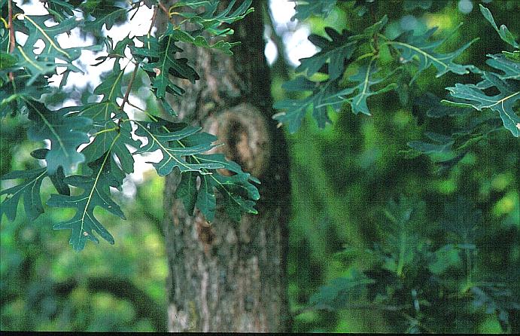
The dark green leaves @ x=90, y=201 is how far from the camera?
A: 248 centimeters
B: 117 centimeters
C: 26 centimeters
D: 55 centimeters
B: 117 centimeters
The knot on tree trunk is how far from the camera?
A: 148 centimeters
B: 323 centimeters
A: 148 centimeters
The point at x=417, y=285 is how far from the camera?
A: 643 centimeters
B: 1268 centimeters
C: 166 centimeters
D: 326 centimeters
C: 166 centimeters
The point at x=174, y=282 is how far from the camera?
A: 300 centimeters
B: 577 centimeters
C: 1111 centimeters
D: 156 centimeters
D: 156 centimeters
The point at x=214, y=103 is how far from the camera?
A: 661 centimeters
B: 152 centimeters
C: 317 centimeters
B: 152 centimeters
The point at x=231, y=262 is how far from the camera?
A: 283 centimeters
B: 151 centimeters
B: 151 centimeters
